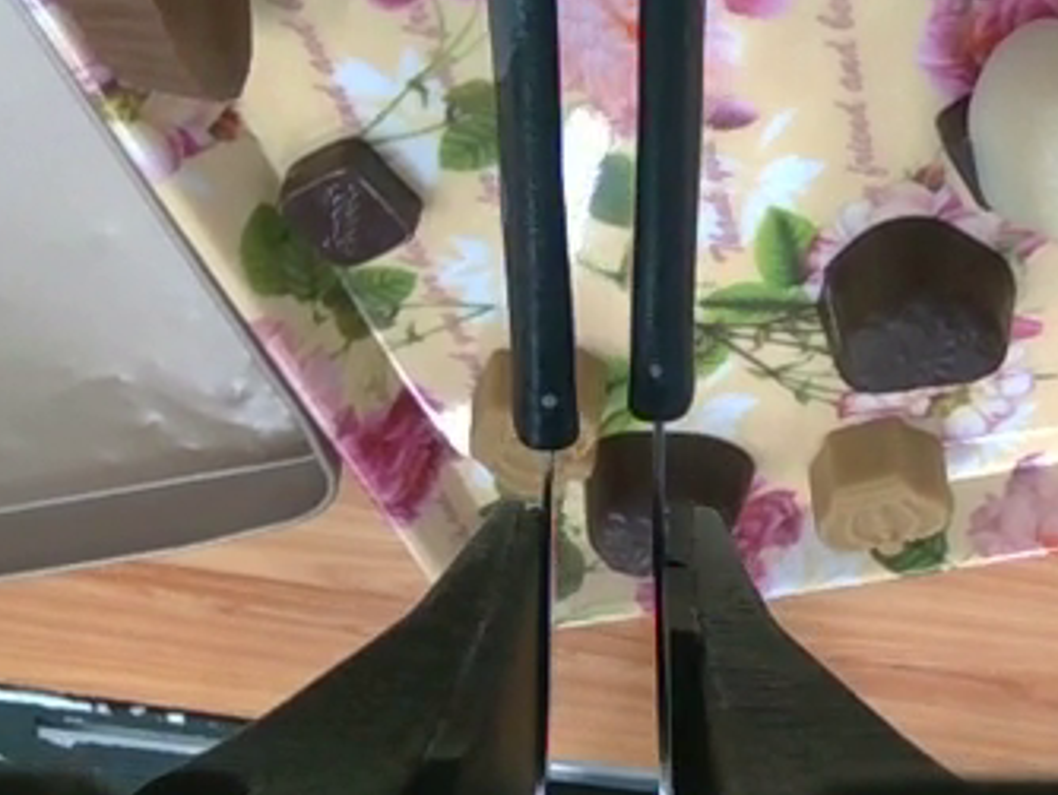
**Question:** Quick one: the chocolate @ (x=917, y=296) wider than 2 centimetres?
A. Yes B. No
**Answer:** A. Yes

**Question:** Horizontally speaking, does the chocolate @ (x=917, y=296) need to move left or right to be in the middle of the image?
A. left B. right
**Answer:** A. left

